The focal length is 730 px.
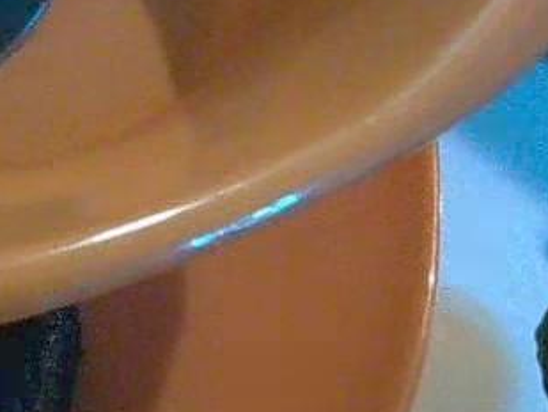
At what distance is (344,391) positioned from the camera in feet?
0.29

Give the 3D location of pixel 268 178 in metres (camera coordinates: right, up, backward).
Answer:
(0.000, 0.002, -0.052)

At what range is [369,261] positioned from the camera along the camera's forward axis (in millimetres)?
100

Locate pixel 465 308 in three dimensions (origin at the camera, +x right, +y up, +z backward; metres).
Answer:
(0.031, -0.017, -0.117)

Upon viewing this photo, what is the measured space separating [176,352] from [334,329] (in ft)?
0.07

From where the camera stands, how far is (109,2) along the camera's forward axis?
10.1cm

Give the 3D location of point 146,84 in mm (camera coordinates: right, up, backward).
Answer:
(-16, 15, -92)

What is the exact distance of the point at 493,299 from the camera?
0.12m

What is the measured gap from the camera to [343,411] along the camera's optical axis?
0.09m

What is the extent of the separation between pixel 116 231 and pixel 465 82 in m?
0.03

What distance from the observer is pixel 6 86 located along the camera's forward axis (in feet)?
0.30

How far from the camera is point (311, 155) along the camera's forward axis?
0.173 ft

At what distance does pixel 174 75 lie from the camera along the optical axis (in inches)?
3.64

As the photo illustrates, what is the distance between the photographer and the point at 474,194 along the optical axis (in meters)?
0.14

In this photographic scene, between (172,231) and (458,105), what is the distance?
24 millimetres

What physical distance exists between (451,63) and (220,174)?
20mm
